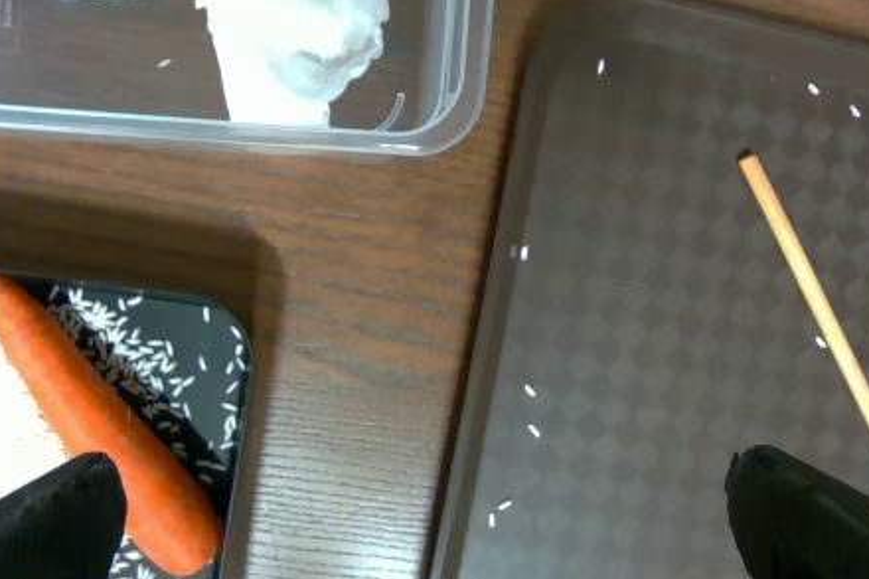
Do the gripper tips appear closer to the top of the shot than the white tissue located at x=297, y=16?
no
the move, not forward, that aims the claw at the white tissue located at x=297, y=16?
left by 2.0 in, up by 1.8 in
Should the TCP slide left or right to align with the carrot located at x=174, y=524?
left
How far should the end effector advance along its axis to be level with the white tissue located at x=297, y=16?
7.5 in
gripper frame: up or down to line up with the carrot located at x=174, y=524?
down
